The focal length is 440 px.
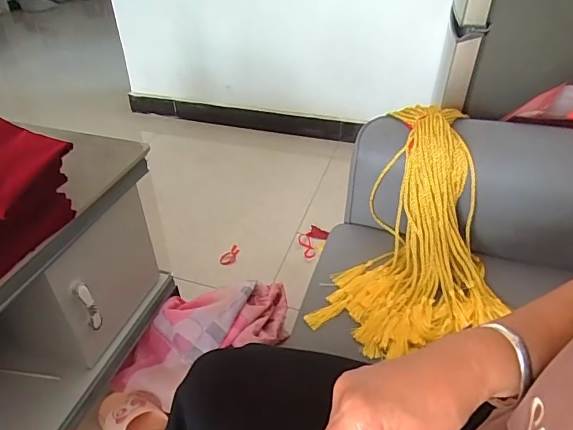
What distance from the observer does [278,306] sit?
40.78 inches

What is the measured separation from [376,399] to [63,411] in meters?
0.75

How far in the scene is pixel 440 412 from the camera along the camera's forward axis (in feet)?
0.91

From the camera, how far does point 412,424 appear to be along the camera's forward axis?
0.27 m

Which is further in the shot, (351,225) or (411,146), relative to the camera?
(351,225)

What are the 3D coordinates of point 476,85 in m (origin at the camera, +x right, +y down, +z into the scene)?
(0.443, -0.304, 1.053)

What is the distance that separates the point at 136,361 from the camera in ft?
2.99

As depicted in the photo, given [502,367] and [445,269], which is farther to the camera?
[445,269]

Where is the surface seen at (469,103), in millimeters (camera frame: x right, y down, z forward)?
(442, -270, 1088)

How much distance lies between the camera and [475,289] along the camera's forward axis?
62.1cm

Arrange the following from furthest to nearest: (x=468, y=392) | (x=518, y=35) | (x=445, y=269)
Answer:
(x=518, y=35) > (x=445, y=269) > (x=468, y=392)

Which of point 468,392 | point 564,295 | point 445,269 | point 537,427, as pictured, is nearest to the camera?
point 537,427

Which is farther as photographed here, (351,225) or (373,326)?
(351,225)

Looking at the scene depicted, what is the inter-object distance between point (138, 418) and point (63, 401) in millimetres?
145

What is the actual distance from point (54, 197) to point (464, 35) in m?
0.88

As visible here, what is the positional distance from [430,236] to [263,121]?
4.172 feet

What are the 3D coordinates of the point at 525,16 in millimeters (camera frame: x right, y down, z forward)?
(515, -430, 979)

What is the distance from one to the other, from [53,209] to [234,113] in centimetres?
129.7

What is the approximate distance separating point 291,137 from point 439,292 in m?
1.28

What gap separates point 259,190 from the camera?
77.19 inches

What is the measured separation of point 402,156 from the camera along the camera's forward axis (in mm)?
685

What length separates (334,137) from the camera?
187.0 centimetres

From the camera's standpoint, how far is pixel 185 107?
1833mm
